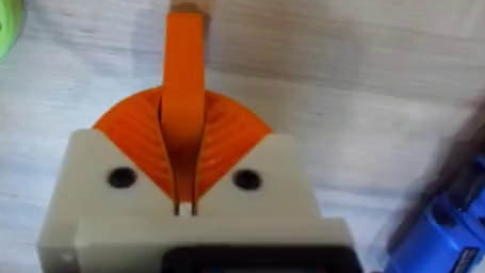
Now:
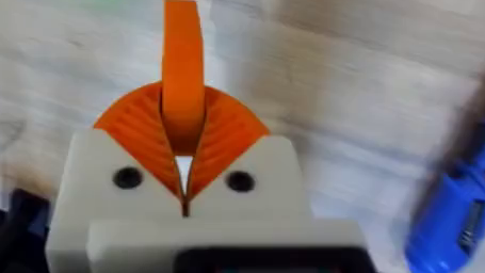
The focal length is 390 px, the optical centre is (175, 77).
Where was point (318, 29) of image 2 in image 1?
[275, 74]
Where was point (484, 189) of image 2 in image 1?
[476, 235]
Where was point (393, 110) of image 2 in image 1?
[371, 150]
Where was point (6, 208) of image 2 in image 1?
out of view
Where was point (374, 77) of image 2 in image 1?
[348, 119]
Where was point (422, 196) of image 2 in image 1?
[401, 225]
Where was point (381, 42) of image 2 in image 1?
[356, 80]
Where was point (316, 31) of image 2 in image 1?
[272, 77]
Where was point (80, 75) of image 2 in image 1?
out of view
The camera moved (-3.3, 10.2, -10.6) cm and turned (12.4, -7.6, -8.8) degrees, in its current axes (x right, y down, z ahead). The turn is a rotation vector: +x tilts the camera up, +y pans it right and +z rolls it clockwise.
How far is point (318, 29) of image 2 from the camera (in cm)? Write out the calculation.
Same point in image 1: (275, 74)
Lens distortion: small
Without the rotation = (275, 74) rotated by (-12.4, 7.6, 8.8) degrees = (328, 182)
Parallax in y = 182 - 29 = 153 px
Pixels from centre = 182 - 77 = 105 px
Depth = (focal length * move down - pixels from centre * move ahead) / parallax = (390 * 10.2 - 105 * (-10.6)) / 153 = (3978 - (-1113)) / 153 = 5091 / 153 = 33.3 cm
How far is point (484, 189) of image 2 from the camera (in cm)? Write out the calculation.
Same point in image 1: (476, 235)
Lens distortion: small
Without the rotation = (476, 235) rotated by (-12.4, 7.6, 8.8) degrees = (581, 441)
Parallax in y = 441 - 189 = 252 px
Pixels from centre = 441 - 77 = 364 px
Depth = (focal length * move down - pixels from centre * move ahead) / parallax = (390 * 10.2 - 364 * (-10.6)) / 252 = (3978 - (-3858.4)) / 252 = 7836.4 / 252 = 31.1 cm
